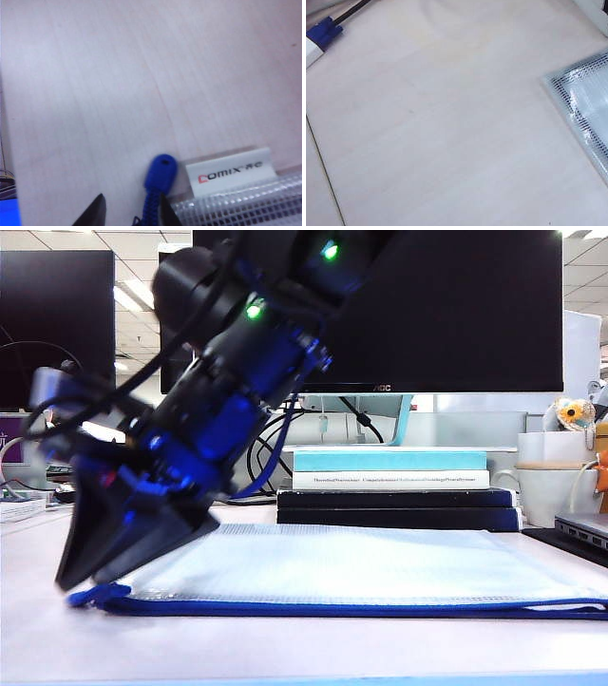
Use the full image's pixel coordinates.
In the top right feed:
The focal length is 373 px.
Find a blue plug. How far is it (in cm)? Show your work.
Pixel: (325, 32)
Endpoints: (314, 41), (333, 20)
Span in the image = √((333 - 314)² + (41 - 20)²) = 28 px
True span ≈ 3.5 cm
Distance from the camera = focal length × true span / span in the image = 373 × 3.5 / 28 = 46.6 cm
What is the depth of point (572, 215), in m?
0.32
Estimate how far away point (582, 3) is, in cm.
40.8
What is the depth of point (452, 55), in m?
0.42
